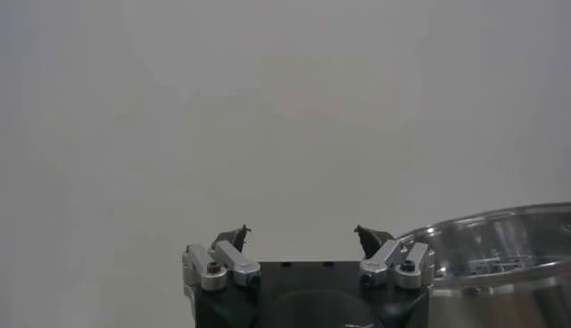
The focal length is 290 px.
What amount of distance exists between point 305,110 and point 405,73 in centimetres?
25.1

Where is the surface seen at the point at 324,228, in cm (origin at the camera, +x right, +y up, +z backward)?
(8.1, -13.8, -64.0)

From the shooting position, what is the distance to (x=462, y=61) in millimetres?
688

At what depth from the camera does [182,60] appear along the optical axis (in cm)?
57.6

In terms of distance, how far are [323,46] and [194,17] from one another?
271 mm

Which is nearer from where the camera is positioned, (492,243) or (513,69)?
(492,243)

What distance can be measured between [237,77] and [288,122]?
0.452 feet

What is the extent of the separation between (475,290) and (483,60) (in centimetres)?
64.6

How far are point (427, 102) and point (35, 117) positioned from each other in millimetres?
803

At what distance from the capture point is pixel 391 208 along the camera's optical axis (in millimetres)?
662

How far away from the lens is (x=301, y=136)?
62.7 centimetres

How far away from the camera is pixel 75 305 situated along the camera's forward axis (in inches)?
21.62

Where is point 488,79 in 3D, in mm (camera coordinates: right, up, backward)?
(486, 206, -701)

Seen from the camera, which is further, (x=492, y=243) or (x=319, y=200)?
(x=319, y=200)

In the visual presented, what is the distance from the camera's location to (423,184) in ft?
2.207

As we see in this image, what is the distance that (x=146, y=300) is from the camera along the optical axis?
0.568m

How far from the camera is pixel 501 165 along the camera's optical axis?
696 mm

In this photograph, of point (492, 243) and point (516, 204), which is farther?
point (516, 204)

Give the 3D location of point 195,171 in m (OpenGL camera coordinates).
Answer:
(-0.181, -0.013, -0.583)

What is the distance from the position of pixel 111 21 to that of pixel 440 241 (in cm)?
70.6

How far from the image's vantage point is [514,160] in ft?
2.293
